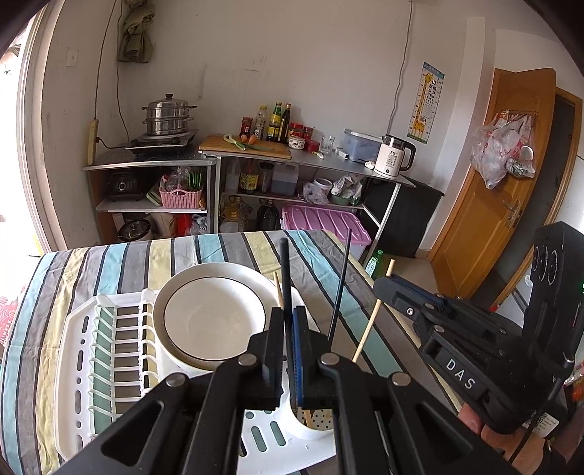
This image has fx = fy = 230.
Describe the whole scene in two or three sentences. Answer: A black gripper reaches over a white dish rack and a large white bowl on a striped cloth. Behind them, a metal pot, bottles and a kettle sit on counters with baskets and containers on the shelves below. A wooden door stands open on the right.
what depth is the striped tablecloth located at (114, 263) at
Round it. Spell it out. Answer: thirty-two centimetres
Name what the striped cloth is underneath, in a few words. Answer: A white dish rack and bowl
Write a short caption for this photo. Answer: Gripper above a kitchen dish rack
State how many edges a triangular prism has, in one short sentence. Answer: A triangular prism has nine edges.
